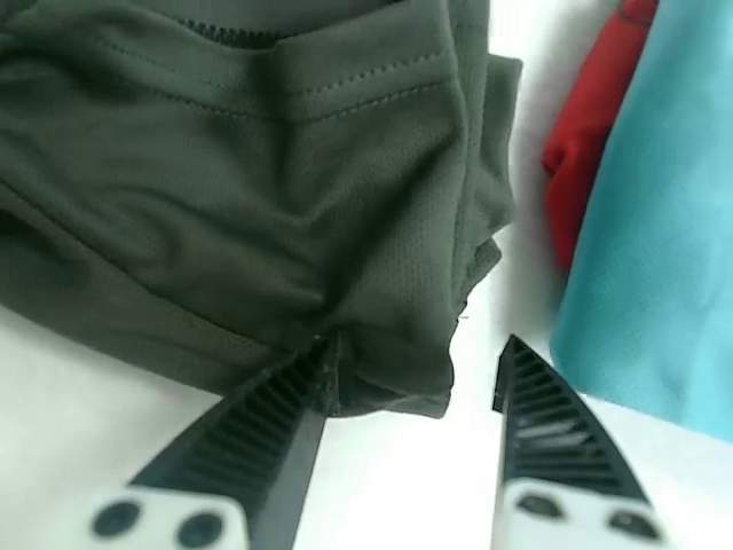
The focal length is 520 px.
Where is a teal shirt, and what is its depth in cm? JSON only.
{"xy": [664, 229], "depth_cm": 12.5}
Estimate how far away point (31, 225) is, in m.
0.12
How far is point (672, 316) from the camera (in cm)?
12.3
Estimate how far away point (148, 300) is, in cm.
12.7
